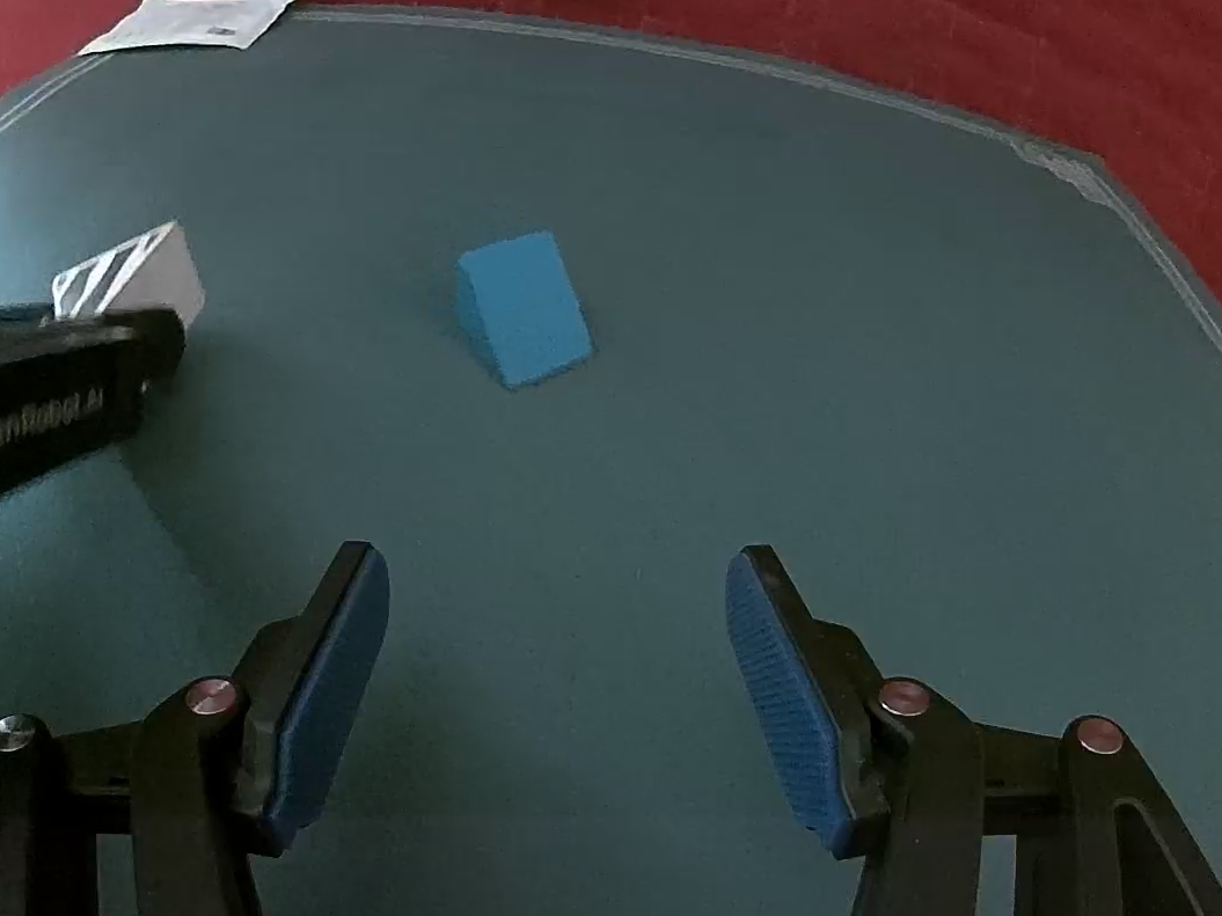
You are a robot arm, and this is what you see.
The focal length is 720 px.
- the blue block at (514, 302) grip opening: 1.4 inches.
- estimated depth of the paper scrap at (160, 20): 16.9 inches.
